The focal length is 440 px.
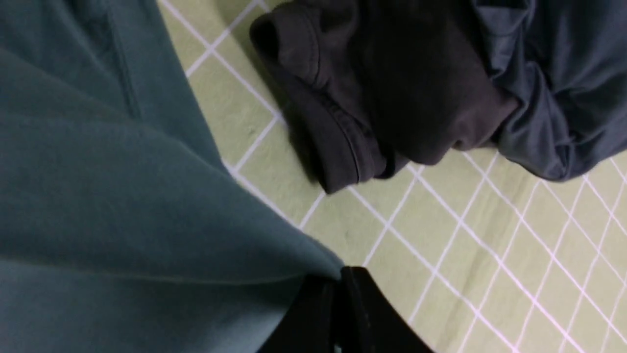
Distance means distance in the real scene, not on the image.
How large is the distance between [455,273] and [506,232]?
0.189 feet

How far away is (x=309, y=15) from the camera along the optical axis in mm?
216

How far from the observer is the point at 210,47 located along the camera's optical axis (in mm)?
222

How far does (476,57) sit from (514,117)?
38mm

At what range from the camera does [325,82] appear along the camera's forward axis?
0.23m

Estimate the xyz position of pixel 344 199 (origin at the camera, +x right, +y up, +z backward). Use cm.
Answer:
(1.3, -0.8, -25.6)

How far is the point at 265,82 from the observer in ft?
0.78

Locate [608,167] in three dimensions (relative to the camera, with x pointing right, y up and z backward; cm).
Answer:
(25.3, 1.5, -39.5)

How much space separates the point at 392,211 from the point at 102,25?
18.1 cm

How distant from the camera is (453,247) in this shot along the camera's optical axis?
0.30m

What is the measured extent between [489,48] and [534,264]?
215 millimetres

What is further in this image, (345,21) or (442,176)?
(442,176)

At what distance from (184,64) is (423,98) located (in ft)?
0.39

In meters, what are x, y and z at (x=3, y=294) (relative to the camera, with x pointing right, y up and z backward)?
(-0.119, -0.041, -0.166)

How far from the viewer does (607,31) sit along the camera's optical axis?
0.21 meters

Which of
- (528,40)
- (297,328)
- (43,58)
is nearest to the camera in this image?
(297,328)

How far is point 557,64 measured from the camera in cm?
22.4

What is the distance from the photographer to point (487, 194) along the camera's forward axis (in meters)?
0.32

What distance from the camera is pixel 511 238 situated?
1.080 ft

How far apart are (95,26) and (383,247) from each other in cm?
18.7

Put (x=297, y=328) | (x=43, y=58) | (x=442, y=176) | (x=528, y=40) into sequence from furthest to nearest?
(x=442, y=176), (x=528, y=40), (x=43, y=58), (x=297, y=328)

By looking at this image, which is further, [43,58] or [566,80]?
[566,80]

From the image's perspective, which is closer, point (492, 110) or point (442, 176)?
point (492, 110)
